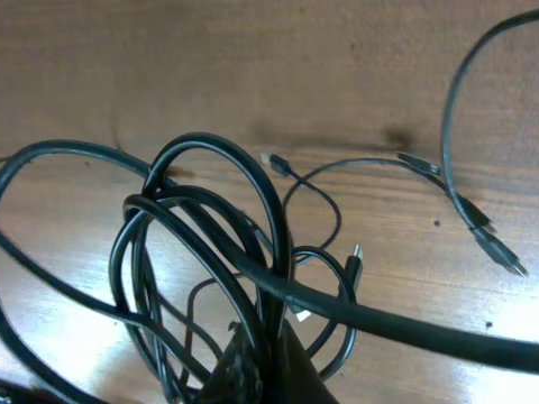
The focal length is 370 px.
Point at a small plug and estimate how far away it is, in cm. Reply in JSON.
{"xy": [501, 254], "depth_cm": 28.2}
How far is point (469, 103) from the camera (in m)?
0.270
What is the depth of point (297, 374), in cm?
6.3
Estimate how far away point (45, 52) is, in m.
0.396
